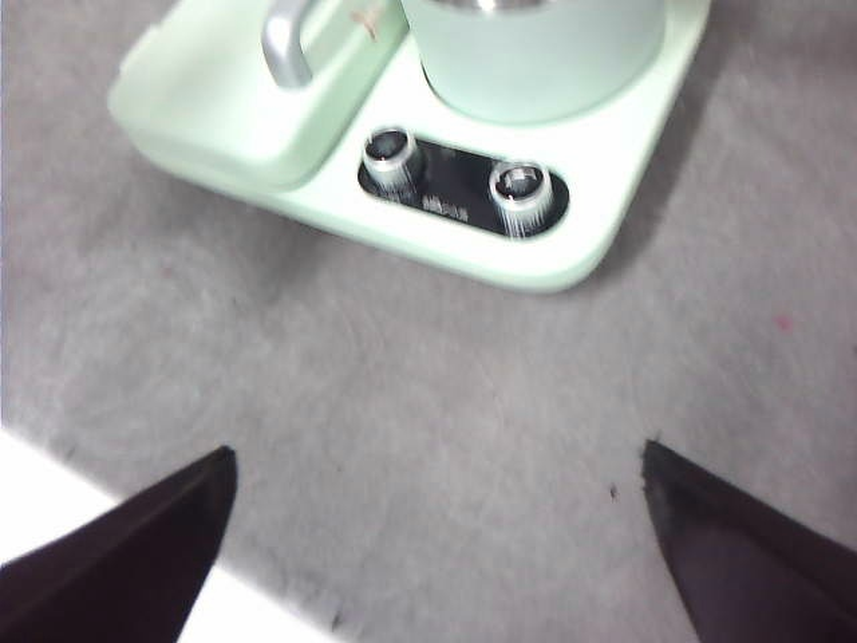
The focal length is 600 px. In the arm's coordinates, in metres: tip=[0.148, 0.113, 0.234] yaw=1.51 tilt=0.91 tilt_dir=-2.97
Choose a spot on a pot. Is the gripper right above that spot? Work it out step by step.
Pot: at (536, 60)
Going straight down, the gripper lands at: (559, 578)
Gap right in the picture ≈ 0.022 m, ignoring height (the point only appears left of the landing spot because of the viewpoint)
Gap up in the picture ≈ 0.238 m
Picture right, in the arm's axes = (cos(yaw), sin(yaw)) = (cos(1.51), sin(1.51)) = (0.061, 0.998)
Picture up, in the arm's axes = (-sin(yaw), cos(yaw)) = (-0.998, 0.061)
Move = gap right * picture right + gap up * picture up = 0.022 * (0.061, 0.998) + 0.238 * (-0.998, 0.061) = (-0.236, 0.036) m
Target = tip + move = (0.148, 0.113) + (-0.236, 0.036) = (-0.088, 0.149) m
Distance to move = sqrt((-0.236)^2 + 0.036^2) = 0.239 m
Lined up (within 0.02 m)? 0.239 >= 0.02, so no
